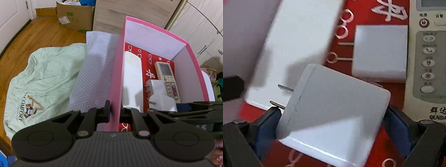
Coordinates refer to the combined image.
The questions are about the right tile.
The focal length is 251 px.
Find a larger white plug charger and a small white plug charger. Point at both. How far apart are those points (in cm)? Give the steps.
Larger white plug charger: at (335, 110), depth ≈ 13.1 cm
Small white plug charger: at (380, 53), depth ≈ 18.7 cm
Offset in the image plane ≈ 4.6 cm
Depth offset = 18.7 - 13.1 = 5.6 cm
Total distance = √(offset in the image plane² + depth offset²) = √(4.6² + 5.6²) = 7.2 cm
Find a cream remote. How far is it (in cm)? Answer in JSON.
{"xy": [440, 37], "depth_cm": 18.0}
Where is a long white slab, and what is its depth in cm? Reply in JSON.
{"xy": [301, 31], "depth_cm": 20.8}
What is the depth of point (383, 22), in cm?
21.9
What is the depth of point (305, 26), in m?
0.209
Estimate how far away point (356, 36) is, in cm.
19.7
